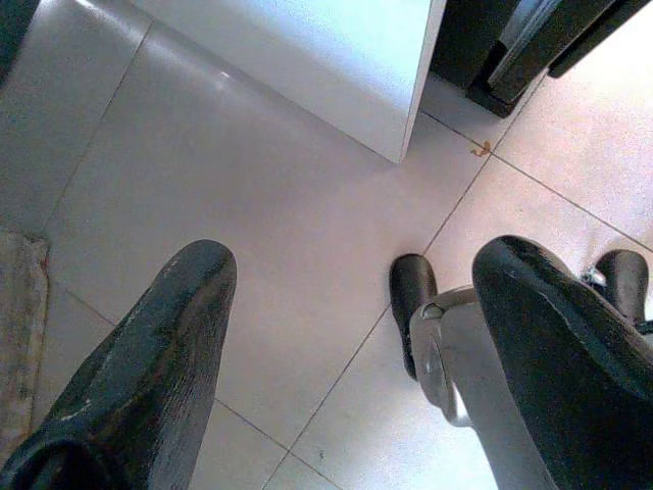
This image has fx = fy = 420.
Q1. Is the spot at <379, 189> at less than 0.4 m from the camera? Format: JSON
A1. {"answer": false}

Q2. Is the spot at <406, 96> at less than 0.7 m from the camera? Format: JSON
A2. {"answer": true}

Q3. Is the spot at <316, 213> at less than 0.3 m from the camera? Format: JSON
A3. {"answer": false}

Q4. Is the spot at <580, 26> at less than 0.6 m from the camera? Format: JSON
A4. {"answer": true}

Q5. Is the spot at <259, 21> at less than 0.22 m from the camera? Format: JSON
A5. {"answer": false}

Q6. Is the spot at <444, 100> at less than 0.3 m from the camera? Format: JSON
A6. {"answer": false}

